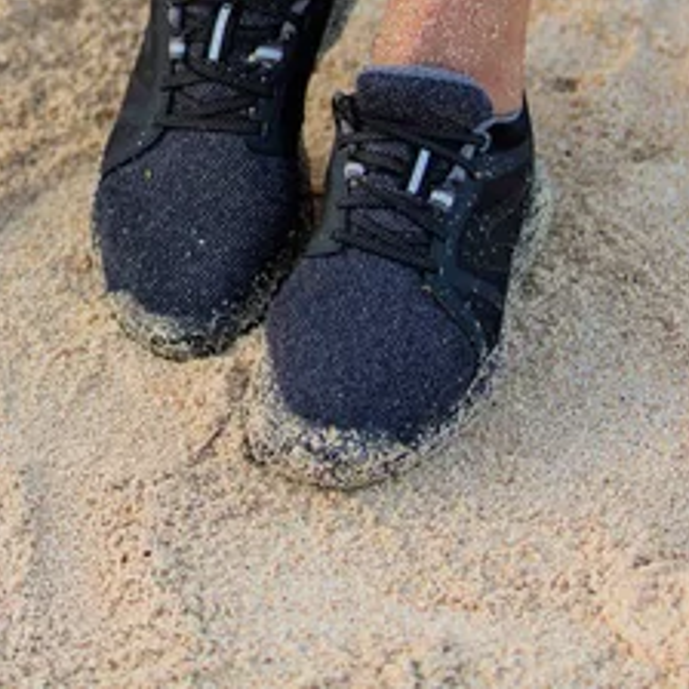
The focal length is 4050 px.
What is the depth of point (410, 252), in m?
1.976
